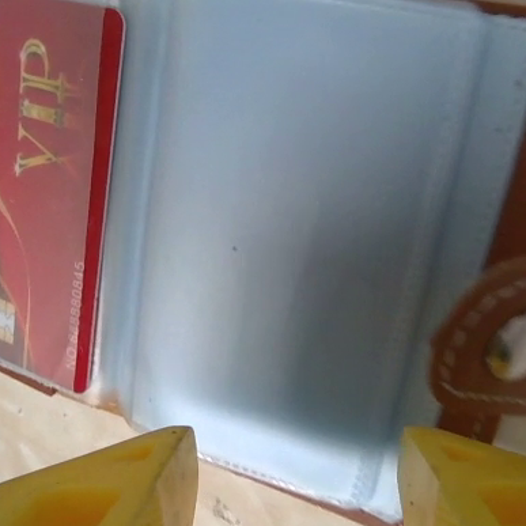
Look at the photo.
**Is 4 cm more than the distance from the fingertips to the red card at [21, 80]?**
Nope

